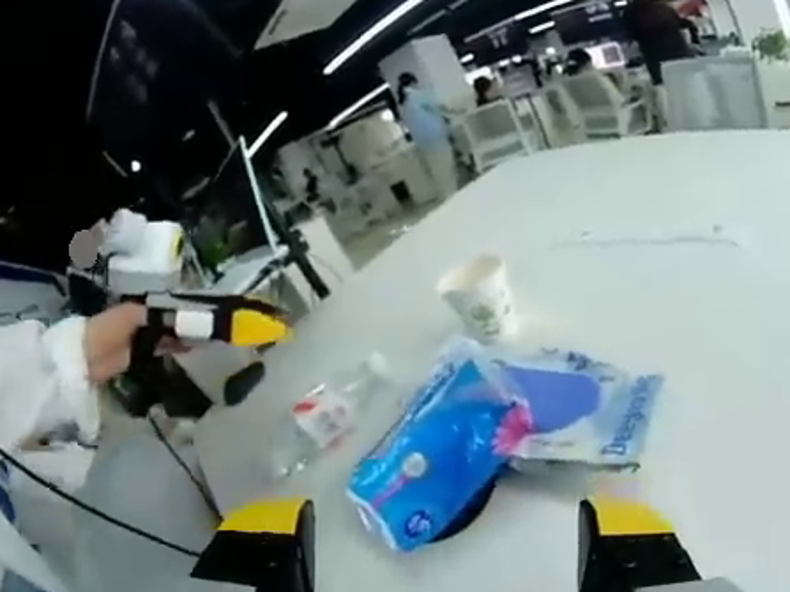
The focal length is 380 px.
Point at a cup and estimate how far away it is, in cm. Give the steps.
Pixel: (478, 292)
Edge pixels: (451, 307), (509, 292)
Size in the image = sqrt((509 - 451)^2 + (307 - 292)^2) = 60 px
True size: about 6.1 cm
Distance from the camera = focal length * true size / size in the image = 380 * 6.1 / 60 = 38.6 cm
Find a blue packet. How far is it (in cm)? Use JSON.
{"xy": [455, 435], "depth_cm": 26.4}
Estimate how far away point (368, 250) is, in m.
4.028
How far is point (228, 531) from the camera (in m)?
0.080
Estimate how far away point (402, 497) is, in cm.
24.9
